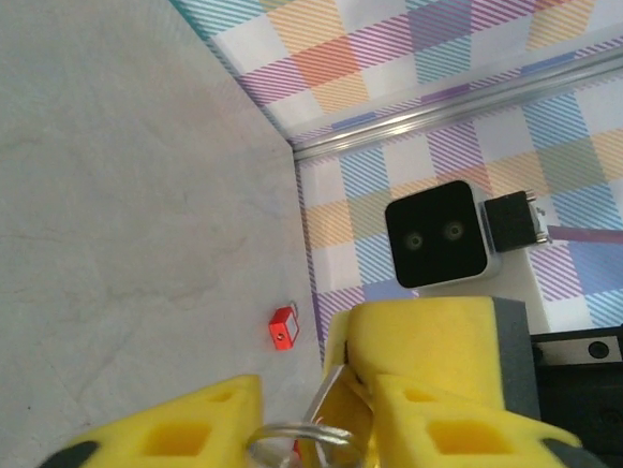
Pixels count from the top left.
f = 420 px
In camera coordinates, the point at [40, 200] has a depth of twenty-five centimetres.
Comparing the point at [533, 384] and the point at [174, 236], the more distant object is the point at [174, 236].
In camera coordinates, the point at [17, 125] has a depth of twenty-five centimetres.
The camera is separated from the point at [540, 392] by thirteen centimetres.
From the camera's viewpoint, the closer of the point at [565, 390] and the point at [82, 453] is the point at [82, 453].
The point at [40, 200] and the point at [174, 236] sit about thirteen centimetres from each other.
